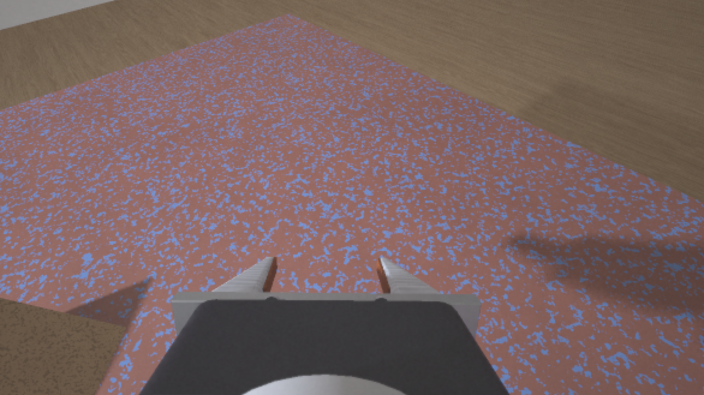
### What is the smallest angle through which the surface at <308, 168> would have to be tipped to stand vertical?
90 degrees

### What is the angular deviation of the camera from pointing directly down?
43 degrees

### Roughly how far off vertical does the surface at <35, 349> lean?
56 degrees

